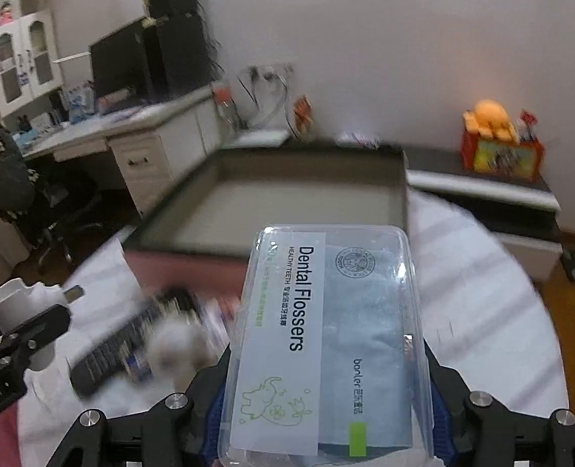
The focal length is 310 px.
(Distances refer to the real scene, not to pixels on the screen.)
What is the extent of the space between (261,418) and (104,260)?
0.389 meters

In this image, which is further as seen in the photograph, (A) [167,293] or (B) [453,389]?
(A) [167,293]

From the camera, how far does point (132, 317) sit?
0.898 feet

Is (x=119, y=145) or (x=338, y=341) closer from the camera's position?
(x=338, y=341)

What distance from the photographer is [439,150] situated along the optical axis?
122.0cm

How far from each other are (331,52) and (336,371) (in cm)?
137.6

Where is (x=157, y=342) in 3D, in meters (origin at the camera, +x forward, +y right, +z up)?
(0.190, -0.090, -0.071)

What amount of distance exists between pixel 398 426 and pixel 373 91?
1371mm

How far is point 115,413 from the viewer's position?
0.202m

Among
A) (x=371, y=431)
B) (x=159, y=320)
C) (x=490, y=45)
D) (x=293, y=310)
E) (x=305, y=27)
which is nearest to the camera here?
(x=371, y=431)

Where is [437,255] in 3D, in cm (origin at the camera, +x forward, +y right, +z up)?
(29.2, 15.3, -2.0)

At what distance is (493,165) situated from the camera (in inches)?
39.17

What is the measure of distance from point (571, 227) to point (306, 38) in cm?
163.1

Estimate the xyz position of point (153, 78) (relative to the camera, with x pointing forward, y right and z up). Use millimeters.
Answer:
(1131, -587, 669)

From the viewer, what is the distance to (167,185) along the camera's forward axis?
1.205 m

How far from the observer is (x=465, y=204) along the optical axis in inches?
38.71

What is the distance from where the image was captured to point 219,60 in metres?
1.348

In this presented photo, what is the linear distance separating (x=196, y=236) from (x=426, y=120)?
1201mm

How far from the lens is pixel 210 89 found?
131.1cm

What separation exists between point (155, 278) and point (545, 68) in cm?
149.9

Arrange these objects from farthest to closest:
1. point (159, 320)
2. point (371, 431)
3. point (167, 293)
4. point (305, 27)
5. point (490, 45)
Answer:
point (305, 27) → point (490, 45) → point (167, 293) → point (159, 320) → point (371, 431)

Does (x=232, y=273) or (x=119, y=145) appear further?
(x=119, y=145)

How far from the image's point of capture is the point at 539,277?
961 millimetres
